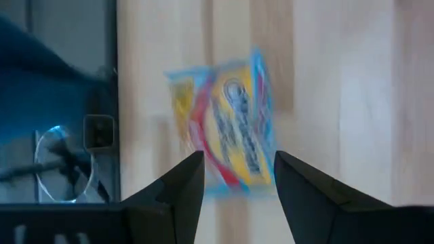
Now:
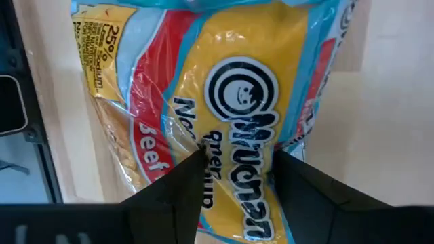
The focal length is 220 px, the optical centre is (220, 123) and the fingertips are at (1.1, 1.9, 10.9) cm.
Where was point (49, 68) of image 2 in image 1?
[133, 115]
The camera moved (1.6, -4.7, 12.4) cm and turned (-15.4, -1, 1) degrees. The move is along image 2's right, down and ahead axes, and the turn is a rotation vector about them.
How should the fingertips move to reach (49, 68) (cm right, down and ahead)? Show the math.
In image 1: (133, 115)
Lens distortion: small
With the camera's turn undone = (133, 115) rotated by (15.4, 1, -1) degrees = (133, 56)
Disparity in x = 133 - 49 = 84 px
Pixels from centre = 133 - 220 = -87 px
Depth = (focal length * move right - pixels from centre * move ahead) / disparity = (220 * 1.6 - (-87) * 12.4) / 84 = (352 - (-1078.8)) / 84 = 1430.8 / 84 = 17.0 cm
Right of the camera ~ -13.5 cm
Down from the camera ~ -4.3 cm
Offset = (right, down, depth) - fingertips = (-13.5, -4.3, 17.0) - (1.1, 1.9, 10.9) = (-14.6, -6.2, 6.1) cm
Would the fingertips close on that exact spot? no
